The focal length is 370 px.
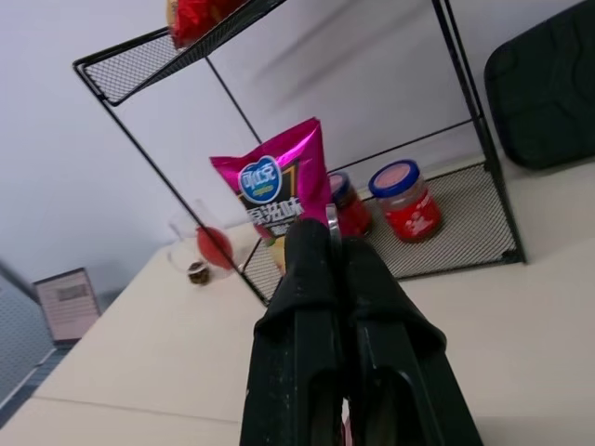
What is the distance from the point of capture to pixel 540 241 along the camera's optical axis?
342 millimetres

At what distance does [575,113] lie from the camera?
37.0 cm

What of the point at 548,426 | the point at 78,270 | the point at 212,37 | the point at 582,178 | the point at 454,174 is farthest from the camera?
the point at 78,270

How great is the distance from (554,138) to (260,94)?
0.397m

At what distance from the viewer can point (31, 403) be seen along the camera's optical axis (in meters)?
0.634

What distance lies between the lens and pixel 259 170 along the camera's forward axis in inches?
15.66

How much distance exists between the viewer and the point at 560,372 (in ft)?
0.812

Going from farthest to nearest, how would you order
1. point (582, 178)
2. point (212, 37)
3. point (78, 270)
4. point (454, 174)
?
point (78, 270)
point (454, 174)
point (582, 178)
point (212, 37)

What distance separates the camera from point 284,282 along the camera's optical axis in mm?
73

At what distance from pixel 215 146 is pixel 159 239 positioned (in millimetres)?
363

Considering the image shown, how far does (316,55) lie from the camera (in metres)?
0.516

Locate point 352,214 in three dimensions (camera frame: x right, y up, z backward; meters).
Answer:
(0.078, 0.009, -0.475)

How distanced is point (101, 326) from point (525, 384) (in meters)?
0.742

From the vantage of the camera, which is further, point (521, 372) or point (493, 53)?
point (493, 53)

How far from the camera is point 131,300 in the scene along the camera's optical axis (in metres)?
0.762

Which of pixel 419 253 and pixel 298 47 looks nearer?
pixel 419 253

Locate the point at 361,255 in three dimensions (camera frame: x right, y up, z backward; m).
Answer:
(0.015, -0.008, -0.082)

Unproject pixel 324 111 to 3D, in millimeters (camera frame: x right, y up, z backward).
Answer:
(49, 167, -558)

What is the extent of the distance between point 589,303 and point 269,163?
306 millimetres

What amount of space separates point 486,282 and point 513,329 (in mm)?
57

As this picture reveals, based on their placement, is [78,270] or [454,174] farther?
[78,270]

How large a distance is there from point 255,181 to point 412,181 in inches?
6.71

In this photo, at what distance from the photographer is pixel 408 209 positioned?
15.96 inches
